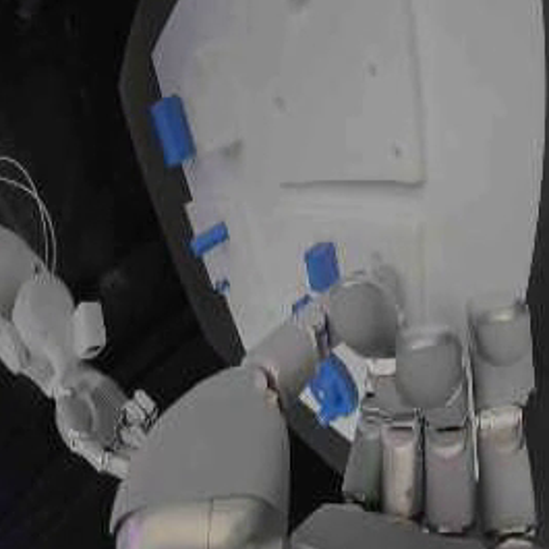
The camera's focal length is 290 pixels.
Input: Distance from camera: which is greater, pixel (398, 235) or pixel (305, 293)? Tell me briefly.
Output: Ranking pixel (398, 235) and pixel (305, 293) by depth, the farther comes out as pixel (305, 293).
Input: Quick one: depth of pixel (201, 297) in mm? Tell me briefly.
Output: From where the picture was taken, pixel (201, 297) is about 584 mm away.
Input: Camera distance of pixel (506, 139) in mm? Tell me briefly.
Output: The distance between the lens and pixel (506, 139) is 81 mm.
